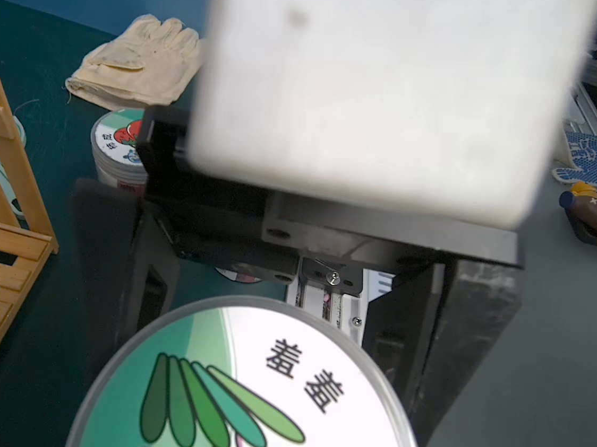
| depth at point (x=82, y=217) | 9 centimetres |
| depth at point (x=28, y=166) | 24 centimetres |
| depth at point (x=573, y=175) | 68 centimetres |
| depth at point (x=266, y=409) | 7 centimetres |
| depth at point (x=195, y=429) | 7 centimetres |
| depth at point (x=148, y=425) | 7 centimetres |
